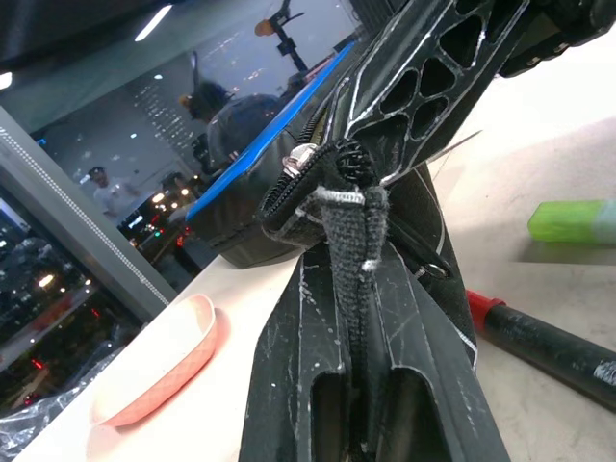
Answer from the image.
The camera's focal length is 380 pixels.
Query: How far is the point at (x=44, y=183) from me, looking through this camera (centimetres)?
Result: 74.1 centimeters
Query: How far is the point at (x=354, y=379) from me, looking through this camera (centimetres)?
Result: 6.3 centimeters
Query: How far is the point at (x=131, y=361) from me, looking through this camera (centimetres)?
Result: 39.9 centimeters
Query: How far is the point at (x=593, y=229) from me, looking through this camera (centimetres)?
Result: 19.6 centimeters
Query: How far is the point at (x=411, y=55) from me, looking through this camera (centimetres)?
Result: 7.4 centimeters
